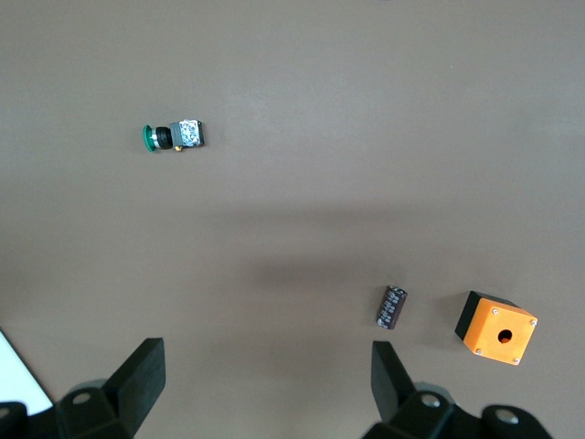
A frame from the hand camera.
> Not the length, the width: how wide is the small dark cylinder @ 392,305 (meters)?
Close to 0.033m.
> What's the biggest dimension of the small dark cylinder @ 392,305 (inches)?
around 2.6in
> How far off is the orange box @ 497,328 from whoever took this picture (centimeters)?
About 50.5cm from the camera.
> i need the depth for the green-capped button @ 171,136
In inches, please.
Roughly 19.7in.
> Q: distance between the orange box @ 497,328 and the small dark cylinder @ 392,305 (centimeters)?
It comes to 14.9cm.
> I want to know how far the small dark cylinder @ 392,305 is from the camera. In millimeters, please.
Around 538mm.
